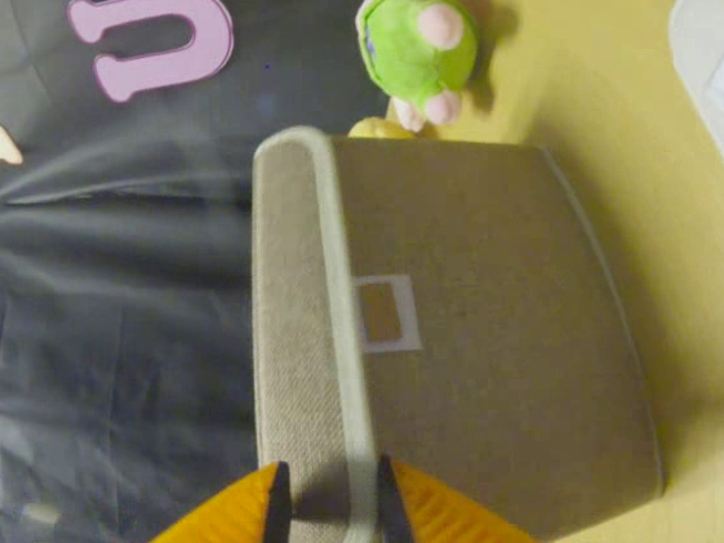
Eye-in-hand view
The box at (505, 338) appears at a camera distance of 7.3in.
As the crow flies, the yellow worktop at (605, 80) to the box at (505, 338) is 7.8in.
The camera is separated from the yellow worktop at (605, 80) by 8.3in.
